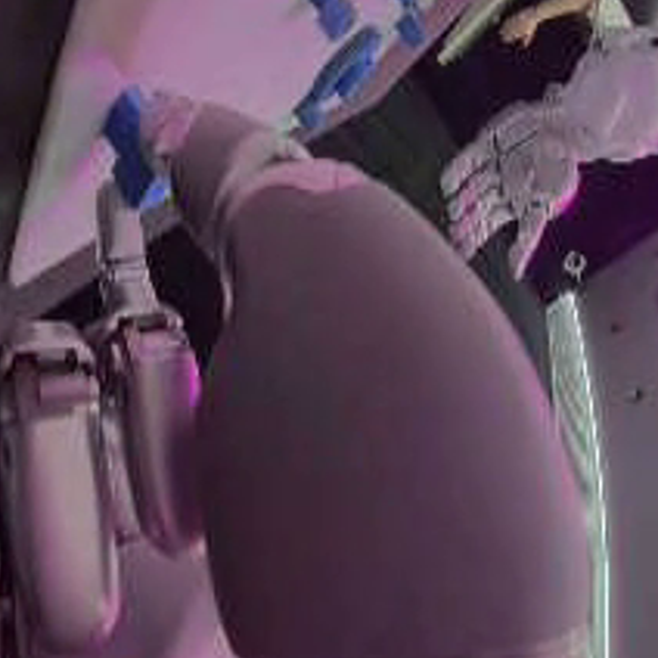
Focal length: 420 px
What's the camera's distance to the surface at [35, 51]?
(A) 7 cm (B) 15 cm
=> (A)
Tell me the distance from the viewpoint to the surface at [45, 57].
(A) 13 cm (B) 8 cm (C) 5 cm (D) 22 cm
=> (B)
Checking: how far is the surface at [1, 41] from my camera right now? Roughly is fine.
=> 6 cm.
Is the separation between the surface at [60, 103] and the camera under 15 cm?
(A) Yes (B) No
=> (A)
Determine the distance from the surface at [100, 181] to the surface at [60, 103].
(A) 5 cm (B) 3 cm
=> (A)
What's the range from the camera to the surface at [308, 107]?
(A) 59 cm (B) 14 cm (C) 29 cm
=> (C)
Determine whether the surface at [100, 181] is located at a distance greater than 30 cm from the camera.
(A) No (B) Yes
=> (A)
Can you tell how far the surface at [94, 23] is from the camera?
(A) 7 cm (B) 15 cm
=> (A)
